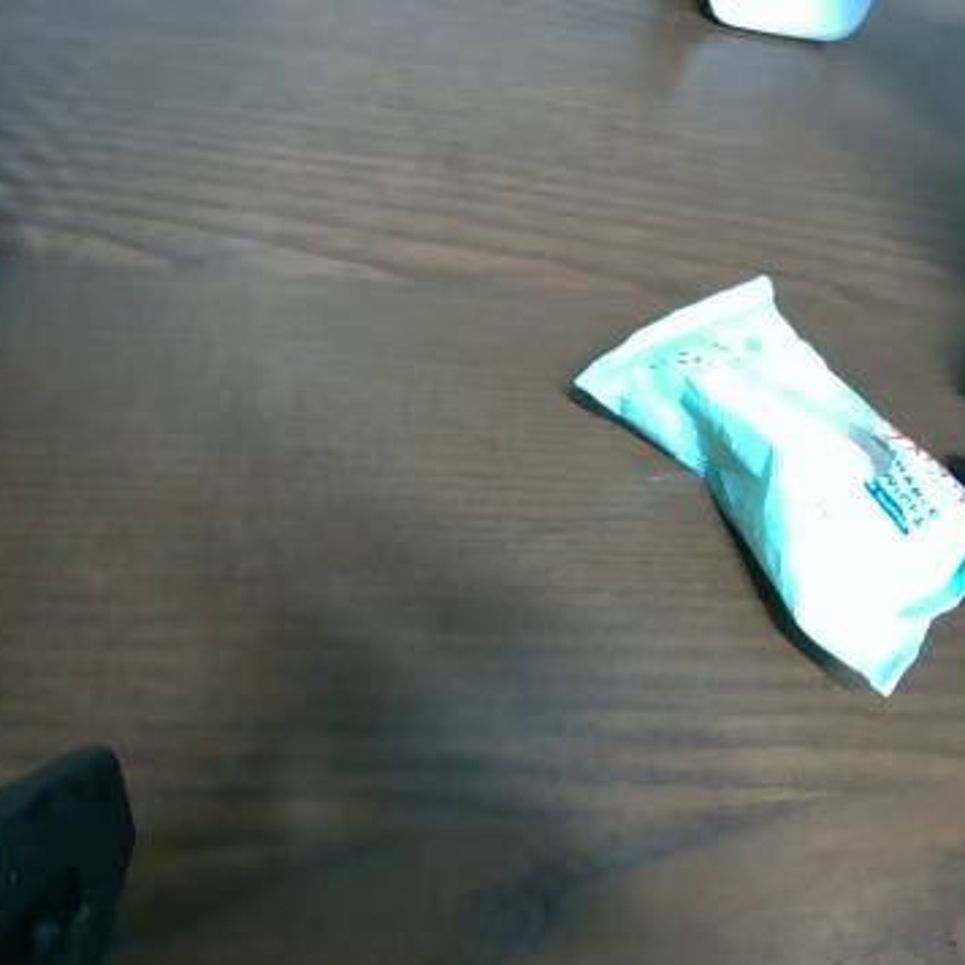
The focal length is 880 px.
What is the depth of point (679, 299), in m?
0.317
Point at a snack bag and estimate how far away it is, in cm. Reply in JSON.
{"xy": [874, 538], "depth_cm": 22.9}
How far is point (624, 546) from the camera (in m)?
0.250
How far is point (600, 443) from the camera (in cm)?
26.9
